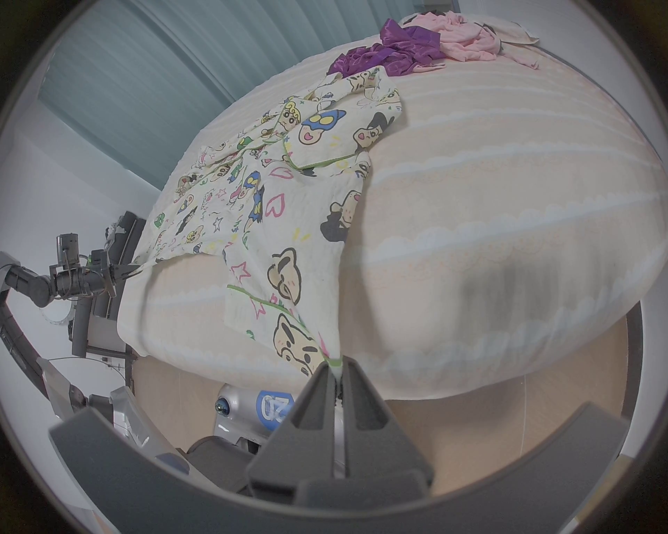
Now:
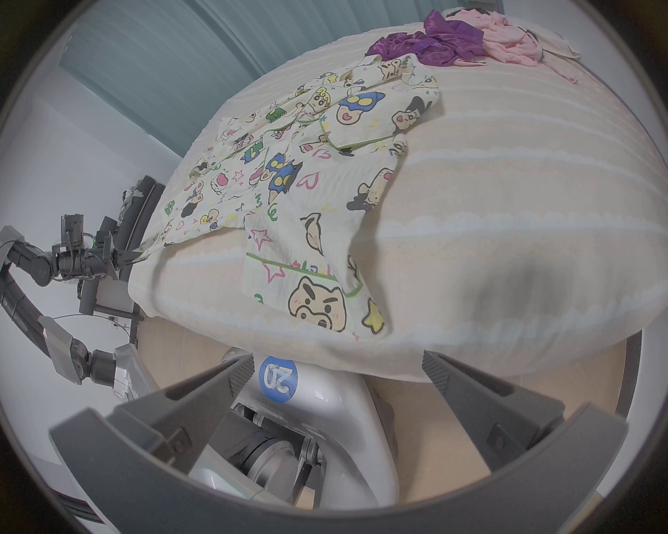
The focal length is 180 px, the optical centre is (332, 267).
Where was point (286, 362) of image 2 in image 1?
[280, 394]
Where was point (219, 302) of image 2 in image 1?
[203, 342]
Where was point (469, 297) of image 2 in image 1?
[447, 316]
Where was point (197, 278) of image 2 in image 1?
[180, 318]
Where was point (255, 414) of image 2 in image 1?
[258, 447]
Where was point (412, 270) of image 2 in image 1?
[385, 296]
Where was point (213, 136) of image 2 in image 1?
[188, 167]
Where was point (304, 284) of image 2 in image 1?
[282, 323]
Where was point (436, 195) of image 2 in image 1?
[403, 213]
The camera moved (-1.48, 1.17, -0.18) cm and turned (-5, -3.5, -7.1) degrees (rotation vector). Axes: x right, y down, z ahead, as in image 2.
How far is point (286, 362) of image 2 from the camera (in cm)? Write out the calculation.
In image 1: (280, 394)
Lens distortion: too large to triangulate
Depth by eye: about 31.0 cm
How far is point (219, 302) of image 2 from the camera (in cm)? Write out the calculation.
In image 1: (203, 342)
Lens distortion: too large to triangulate
Depth by eye: about 19.3 cm
